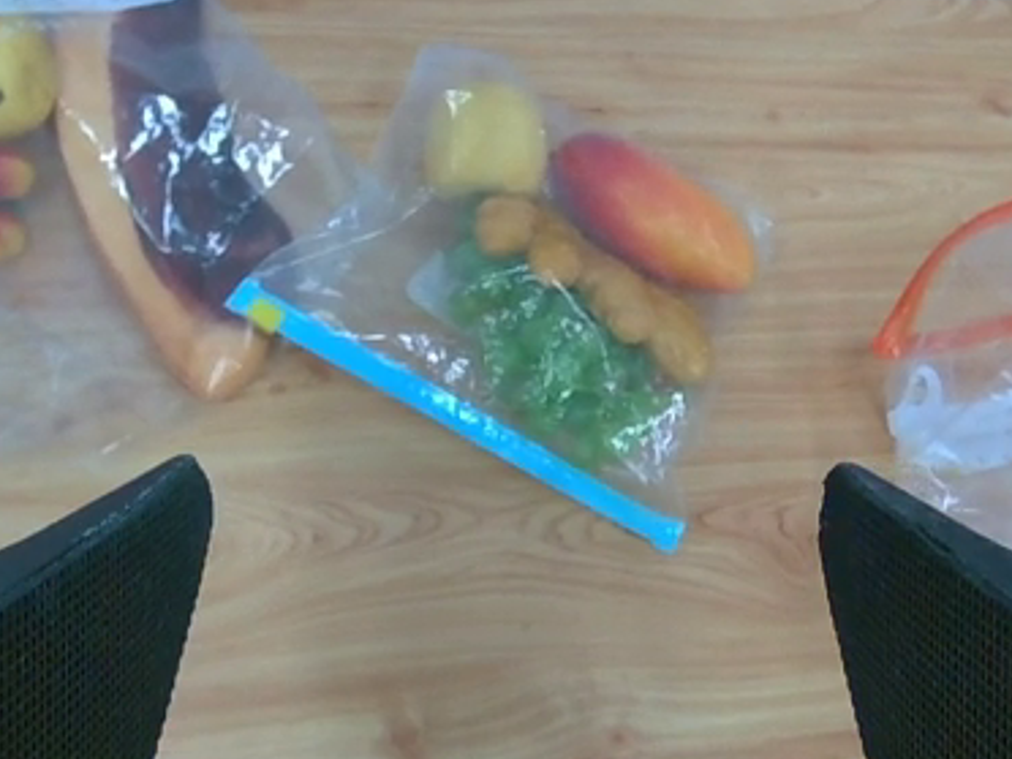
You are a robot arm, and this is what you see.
Would the centre of the photo get closer to the blue zip strip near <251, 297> if the blue zip strip were nudged slightly rightward?
Options: no | yes
Answer: yes
Sliding the blue zip strip straight sideways in the image until it meets the orange-yellow oval fruit near <632, 202>, which direction would it travel: left or right?
Options: left | right
Answer: right
